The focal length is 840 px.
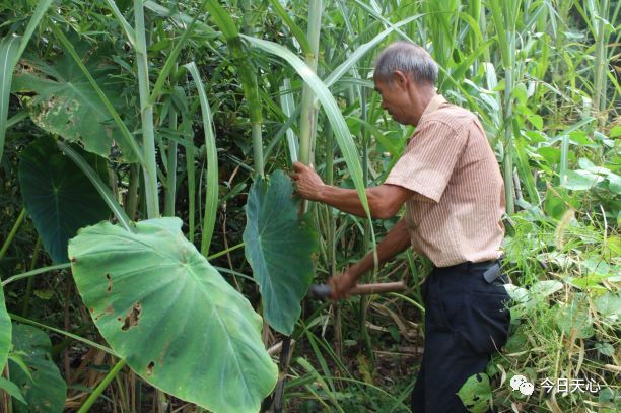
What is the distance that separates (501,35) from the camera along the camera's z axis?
8.44 feet

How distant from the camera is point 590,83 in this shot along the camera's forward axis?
364 centimetres

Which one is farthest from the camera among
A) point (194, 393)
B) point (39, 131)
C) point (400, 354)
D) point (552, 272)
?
point (400, 354)

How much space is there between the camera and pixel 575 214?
2.69 m

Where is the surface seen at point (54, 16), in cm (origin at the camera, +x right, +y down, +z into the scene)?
(-66, -49, 216)

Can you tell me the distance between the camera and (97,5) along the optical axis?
2561mm

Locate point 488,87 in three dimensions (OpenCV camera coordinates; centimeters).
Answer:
(63, -42, 299)

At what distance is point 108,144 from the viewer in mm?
2215

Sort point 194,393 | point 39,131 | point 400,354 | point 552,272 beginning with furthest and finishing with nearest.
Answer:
point 400,354 > point 39,131 > point 552,272 > point 194,393

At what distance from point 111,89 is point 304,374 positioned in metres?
1.24

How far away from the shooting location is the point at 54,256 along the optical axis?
2436 millimetres

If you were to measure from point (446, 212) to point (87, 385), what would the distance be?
4.10 feet

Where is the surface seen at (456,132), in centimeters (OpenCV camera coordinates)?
(39, -20, 227)

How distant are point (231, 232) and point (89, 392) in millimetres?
811

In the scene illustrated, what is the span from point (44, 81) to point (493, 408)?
151 centimetres

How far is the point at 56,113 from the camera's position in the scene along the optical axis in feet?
7.32

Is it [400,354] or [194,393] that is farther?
[400,354]

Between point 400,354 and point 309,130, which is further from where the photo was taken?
point 400,354

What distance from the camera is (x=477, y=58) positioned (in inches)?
120

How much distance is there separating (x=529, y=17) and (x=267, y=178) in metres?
1.44

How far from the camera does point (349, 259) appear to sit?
295 centimetres

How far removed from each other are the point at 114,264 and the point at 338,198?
674mm

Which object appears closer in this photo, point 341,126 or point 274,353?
point 341,126
